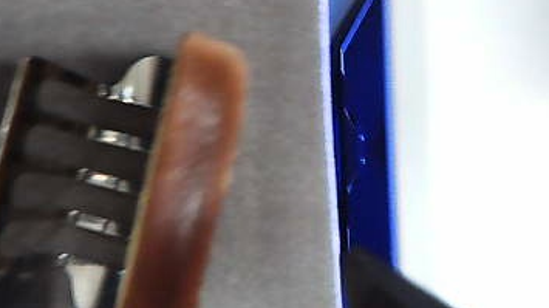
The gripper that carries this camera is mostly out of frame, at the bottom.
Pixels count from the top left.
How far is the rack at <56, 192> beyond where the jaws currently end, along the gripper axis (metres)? 0.177 metres
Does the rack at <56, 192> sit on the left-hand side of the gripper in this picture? yes
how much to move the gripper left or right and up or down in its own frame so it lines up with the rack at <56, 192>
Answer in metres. left: 0.064 metres, down: 0.064 metres
